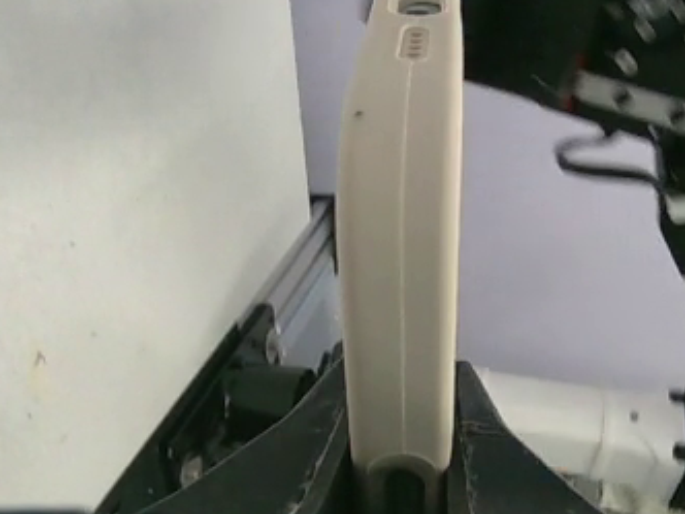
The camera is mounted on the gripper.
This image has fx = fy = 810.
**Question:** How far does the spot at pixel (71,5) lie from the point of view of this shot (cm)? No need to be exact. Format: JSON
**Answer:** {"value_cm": 43}

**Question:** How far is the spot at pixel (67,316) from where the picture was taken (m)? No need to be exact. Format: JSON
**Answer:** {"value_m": 0.43}

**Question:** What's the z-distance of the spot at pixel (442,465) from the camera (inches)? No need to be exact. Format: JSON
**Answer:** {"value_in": 4}

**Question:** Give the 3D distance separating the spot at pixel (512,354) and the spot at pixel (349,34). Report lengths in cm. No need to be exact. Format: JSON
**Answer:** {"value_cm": 39}

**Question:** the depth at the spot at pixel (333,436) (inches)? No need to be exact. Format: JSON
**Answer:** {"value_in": 4}

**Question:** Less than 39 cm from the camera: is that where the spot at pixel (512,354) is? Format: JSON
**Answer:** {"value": false}

